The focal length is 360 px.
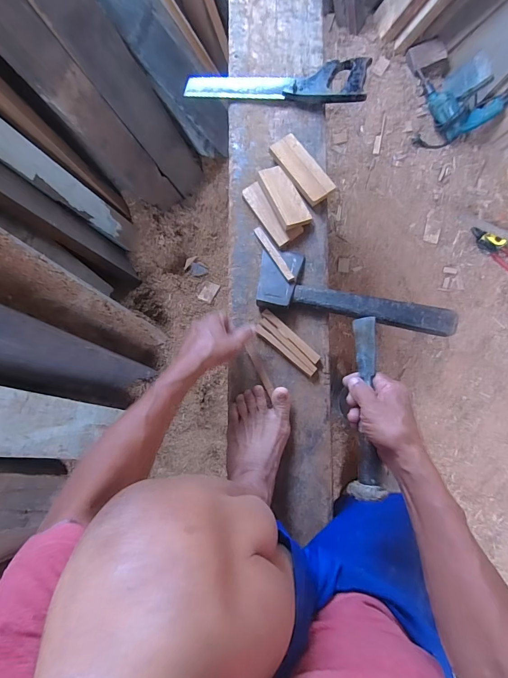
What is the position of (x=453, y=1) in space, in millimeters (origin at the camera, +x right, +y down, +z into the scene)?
(619, -1046, 1105)

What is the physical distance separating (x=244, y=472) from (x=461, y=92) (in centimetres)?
139.4

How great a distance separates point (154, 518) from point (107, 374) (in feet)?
2.397

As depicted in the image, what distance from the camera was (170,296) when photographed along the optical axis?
44.65 inches

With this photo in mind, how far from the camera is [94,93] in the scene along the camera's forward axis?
2.753 ft

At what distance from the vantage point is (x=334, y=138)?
124.6cm

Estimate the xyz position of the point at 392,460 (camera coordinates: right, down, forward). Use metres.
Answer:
(0.166, 0.145, 0.426)

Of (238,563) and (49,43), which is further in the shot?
(49,43)

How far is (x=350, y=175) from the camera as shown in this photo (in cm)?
124.6

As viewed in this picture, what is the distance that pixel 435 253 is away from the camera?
1.204m

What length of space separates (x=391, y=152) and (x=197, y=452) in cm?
117.7

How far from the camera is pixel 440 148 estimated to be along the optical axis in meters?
1.222

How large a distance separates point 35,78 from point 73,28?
132 mm

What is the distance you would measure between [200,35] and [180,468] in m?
1.267

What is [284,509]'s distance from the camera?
0.581m

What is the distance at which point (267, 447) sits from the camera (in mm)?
549

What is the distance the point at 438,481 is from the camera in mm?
391

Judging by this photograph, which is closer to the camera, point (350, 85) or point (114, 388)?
point (350, 85)

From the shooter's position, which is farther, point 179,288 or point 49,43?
point 179,288

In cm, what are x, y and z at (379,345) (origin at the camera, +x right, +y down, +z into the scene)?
(42.7, 2.1, 121.2)

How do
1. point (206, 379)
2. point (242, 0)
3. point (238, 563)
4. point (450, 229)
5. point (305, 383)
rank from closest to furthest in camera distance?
point (238, 563) → point (305, 383) → point (242, 0) → point (206, 379) → point (450, 229)

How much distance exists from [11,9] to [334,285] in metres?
1.020

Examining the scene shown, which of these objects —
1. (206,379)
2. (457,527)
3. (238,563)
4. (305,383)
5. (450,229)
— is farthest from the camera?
(450,229)
